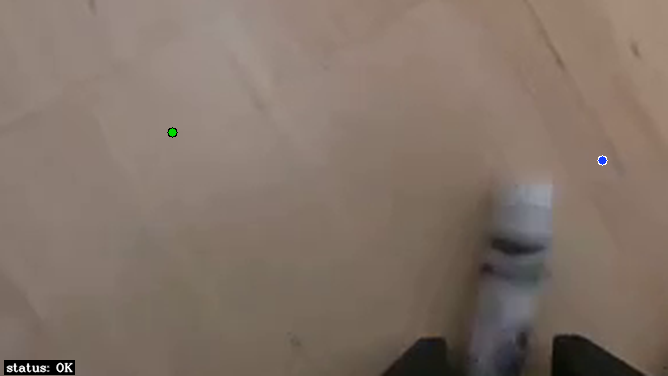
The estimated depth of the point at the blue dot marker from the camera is 4 inches.
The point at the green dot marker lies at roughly 4 inches from the camera.
